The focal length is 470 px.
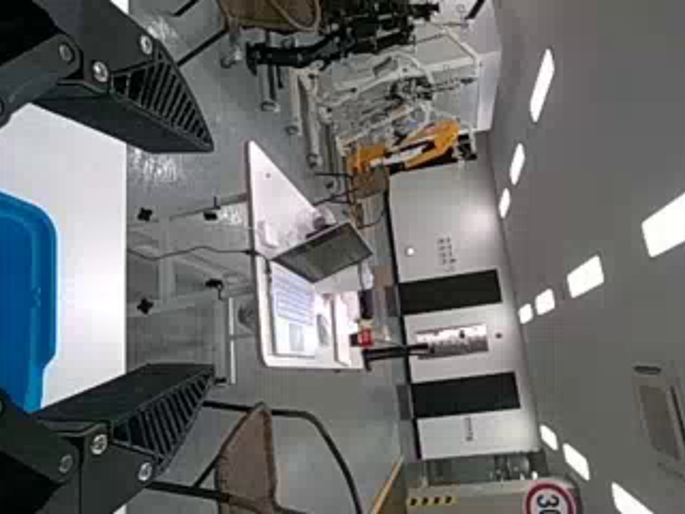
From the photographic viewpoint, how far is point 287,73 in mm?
4331

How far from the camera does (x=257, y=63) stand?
3.408 meters

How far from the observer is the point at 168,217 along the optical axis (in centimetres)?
138.1

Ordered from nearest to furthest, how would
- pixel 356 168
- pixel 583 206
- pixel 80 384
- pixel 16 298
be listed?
pixel 16 298 → pixel 80 384 → pixel 583 206 → pixel 356 168

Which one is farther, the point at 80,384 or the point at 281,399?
the point at 281,399

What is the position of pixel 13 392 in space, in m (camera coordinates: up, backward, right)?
(-0.100, -0.357, -0.241)

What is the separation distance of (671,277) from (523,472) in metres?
6.003

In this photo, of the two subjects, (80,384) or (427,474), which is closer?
(80,384)

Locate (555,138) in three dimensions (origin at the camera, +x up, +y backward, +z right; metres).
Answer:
(1.381, -5.219, 2.474)

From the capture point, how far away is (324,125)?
5.433 m

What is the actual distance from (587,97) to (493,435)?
595.8 centimetres

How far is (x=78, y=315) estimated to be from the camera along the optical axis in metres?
0.502

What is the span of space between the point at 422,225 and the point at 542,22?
347.5 cm

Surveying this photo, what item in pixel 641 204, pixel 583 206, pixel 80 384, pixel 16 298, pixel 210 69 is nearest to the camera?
pixel 16 298

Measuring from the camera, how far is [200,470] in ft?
6.733

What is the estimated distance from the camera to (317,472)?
147.42 inches

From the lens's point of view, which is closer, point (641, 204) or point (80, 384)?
point (80, 384)

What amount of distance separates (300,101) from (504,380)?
5890 mm

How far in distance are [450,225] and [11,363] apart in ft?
24.569

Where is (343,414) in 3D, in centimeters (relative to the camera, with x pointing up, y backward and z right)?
(-160.4, -474.6, 1.8)

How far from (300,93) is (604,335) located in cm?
394.8

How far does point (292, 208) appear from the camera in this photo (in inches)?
59.36

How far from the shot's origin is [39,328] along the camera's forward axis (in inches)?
14.70
